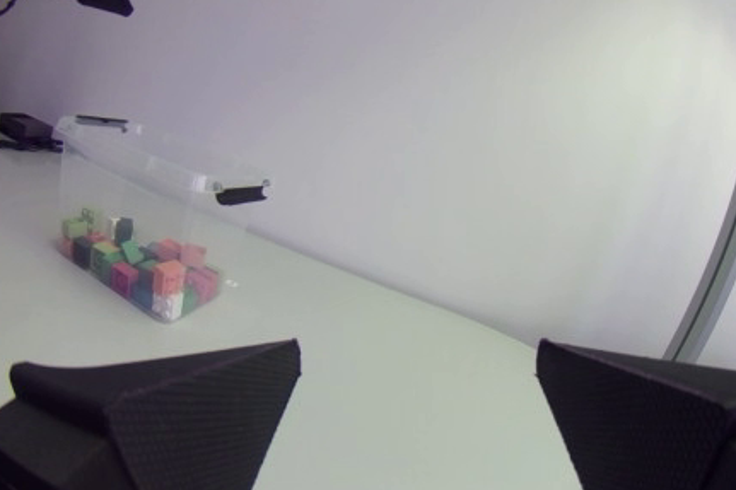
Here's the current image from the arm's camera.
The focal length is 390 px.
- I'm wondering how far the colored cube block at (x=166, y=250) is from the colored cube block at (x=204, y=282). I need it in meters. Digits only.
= 0.092
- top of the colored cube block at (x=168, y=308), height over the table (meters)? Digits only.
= 0.030
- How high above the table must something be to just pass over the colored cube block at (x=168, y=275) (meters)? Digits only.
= 0.072
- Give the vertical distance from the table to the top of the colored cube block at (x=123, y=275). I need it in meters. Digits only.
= 0.041
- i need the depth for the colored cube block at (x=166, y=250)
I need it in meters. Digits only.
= 0.335
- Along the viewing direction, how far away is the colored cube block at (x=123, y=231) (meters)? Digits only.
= 0.333
